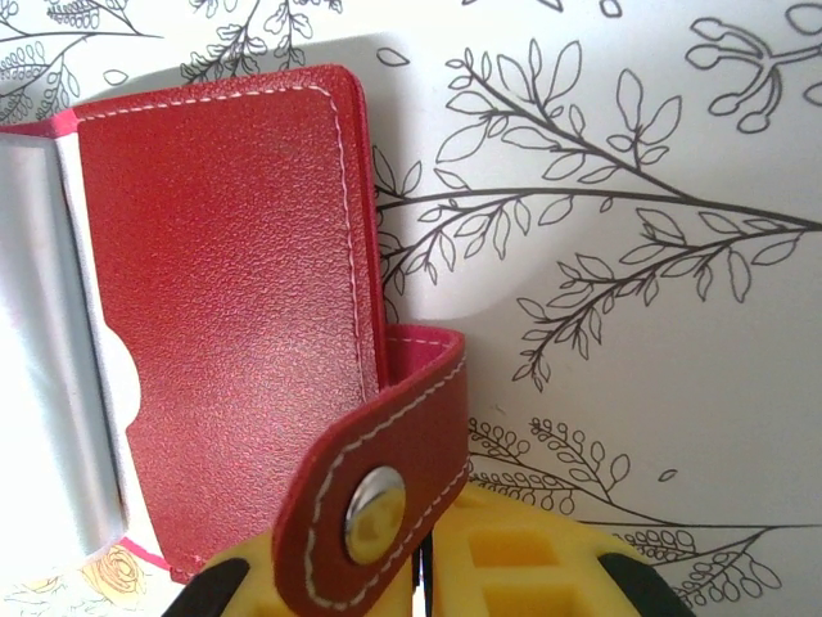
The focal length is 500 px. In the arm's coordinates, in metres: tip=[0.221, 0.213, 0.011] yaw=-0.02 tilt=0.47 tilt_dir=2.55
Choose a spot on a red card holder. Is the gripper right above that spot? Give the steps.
Red card holder: pixel (229, 193)
Going straight down, the gripper lands at: (422, 497)
Error right in the picture ~ -0.028 m
Error up in the picture ~ 0.055 m
Picture right, in the arm's axes = (cos(yaw), sin(yaw)) = (cos(-0.02), sin(-0.02)) = (1.000, -0.020)
Picture up, in the arm's axes = (-sin(yaw), cos(yaw)) = (0.020, 1.000)
Move = error right * picture right + error up * picture up = -0.028 * (1.000, -0.020) + 0.055 * (0.020, 1.000) = (-0.027, 0.056) m
Target = tip + move = (0.221, 0.213) + (-0.027, 0.056) = (0.194, 0.269) m
Length of the move = sqrt((-0.027)**2 + 0.056**2) = 0.062 m
Lined up (within 0.02 m)? 0.062 >= 0.02, so no
